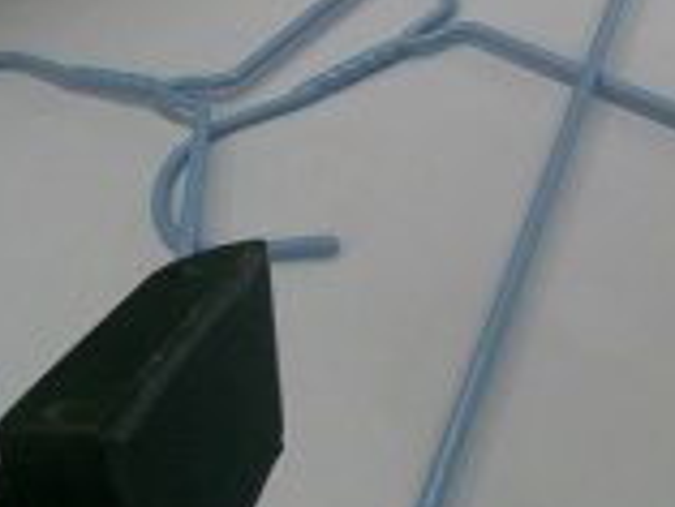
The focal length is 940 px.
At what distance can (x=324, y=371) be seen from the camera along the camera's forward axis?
21.6cm

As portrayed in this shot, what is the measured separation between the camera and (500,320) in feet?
0.687

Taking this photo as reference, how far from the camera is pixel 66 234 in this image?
0.860ft

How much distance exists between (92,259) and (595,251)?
128mm

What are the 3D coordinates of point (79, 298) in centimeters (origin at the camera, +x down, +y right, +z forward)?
(1.1, -6.2, 24.9)

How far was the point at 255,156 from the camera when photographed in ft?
0.854

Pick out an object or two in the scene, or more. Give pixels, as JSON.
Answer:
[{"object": "crossed hangers", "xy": [586, 83]}]

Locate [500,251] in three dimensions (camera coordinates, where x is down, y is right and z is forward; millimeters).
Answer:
(0, 39, 221)

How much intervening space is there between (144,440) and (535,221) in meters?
0.163

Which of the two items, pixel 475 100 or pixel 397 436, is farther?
pixel 475 100

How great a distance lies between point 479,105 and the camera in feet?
0.820

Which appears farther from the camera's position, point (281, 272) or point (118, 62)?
point (118, 62)

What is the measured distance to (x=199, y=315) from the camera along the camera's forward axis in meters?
0.084

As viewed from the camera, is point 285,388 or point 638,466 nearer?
point 638,466

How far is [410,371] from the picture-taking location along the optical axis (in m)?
0.209

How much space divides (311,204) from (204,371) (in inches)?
6.50

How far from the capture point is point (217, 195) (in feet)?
0.840

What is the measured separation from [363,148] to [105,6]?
11.3cm
